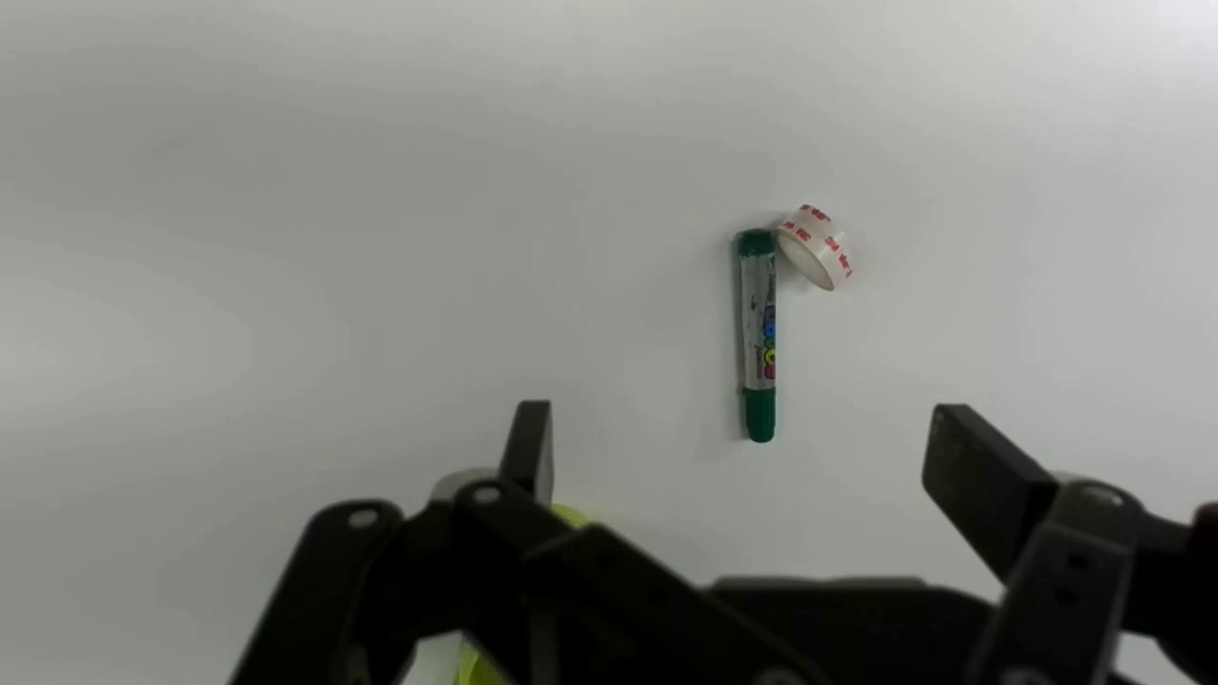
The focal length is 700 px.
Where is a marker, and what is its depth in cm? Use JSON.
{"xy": [755, 245], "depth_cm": 36.0}
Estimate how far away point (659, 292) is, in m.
0.38
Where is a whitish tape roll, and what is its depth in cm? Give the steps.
Pixel: (810, 236)
Endpoints: (790, 217), (845, 279)
Span in pixels = √((845 − 790)² + (279 − 217)²) = 83 px
Physical span ≈ 4.1 cm
Depth = focal length × physical span ÷ span in pixels = 700 × 4.1 ÷ 83 = 34.6 cm
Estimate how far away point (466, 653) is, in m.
0.40
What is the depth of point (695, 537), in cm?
41.7
